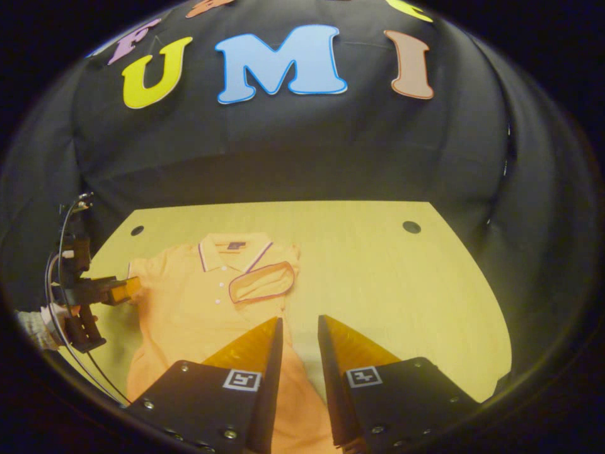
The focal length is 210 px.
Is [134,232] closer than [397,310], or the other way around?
[397,310]

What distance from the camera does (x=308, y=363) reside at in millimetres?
223

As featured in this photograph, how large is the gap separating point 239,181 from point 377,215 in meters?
0.43

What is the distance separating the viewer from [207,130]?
0.48m

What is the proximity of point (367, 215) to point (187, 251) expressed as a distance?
1.589 feet

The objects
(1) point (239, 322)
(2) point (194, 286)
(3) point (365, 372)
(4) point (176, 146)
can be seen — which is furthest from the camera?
(4) point (176, 146)

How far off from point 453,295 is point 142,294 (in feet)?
2.09

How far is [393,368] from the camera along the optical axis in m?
0.06

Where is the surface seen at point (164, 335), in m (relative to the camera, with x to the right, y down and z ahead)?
(-0.234, 0.208, 0.236)

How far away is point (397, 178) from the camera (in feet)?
1.88

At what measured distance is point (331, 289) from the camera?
343 millimetres

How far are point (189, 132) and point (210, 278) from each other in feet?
1.59

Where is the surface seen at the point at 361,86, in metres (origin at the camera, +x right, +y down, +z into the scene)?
(0.163, -0.435, 0.403)

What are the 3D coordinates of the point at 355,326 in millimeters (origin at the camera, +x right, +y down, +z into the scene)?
(85, 175, 272)

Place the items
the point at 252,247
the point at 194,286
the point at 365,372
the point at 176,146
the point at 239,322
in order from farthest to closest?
the point at 176,146
the point at 252,247
the point at 194,286
the point at 239,322
the point at 365,372

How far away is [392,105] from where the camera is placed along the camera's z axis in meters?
0.43

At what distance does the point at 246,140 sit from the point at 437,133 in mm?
584

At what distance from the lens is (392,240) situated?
45.1 centimetres

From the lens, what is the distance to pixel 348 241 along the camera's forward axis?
0.46m

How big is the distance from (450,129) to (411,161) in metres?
0.21

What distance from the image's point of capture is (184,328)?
25.6 centimetres

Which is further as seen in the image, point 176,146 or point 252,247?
point 176,146

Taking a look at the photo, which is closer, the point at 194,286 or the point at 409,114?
the point at 194,286
